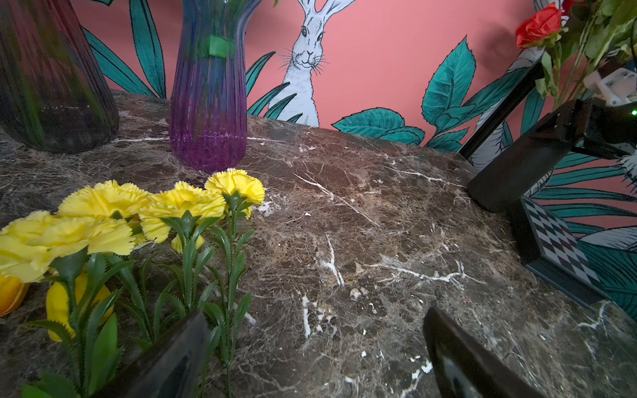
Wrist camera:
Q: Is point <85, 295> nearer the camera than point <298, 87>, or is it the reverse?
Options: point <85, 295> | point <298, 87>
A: point <85, 295>
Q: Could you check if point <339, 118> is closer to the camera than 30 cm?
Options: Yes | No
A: No
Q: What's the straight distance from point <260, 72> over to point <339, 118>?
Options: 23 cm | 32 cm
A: 23 cm
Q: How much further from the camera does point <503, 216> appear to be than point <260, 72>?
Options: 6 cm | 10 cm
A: 10 cm
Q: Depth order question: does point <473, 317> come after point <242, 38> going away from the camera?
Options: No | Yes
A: Yes
